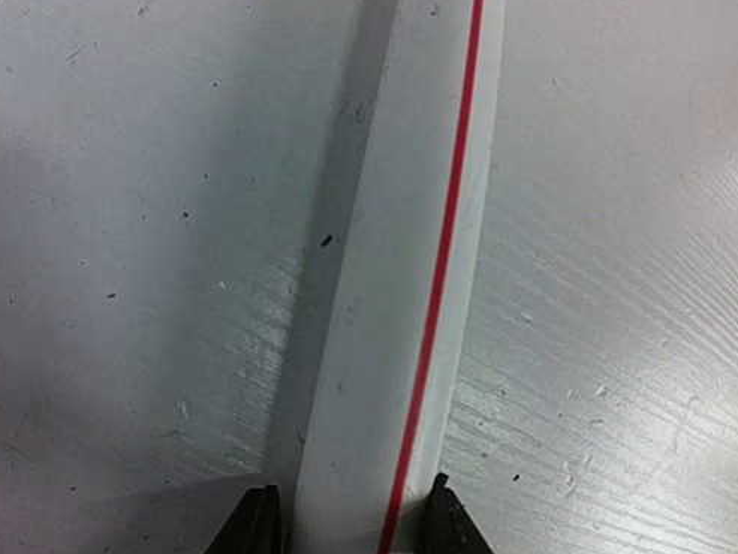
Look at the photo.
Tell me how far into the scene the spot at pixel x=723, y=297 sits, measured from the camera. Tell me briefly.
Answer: Depth: 16.3 cm.
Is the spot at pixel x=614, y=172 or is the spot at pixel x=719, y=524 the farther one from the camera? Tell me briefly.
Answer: the spot at pixel x=719, y=524
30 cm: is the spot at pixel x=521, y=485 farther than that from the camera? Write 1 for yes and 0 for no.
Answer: 0
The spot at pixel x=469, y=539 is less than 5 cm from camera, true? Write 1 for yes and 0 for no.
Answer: 0
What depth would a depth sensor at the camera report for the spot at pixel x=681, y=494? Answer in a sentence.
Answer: It's roughly 14.9 cm from the lens.
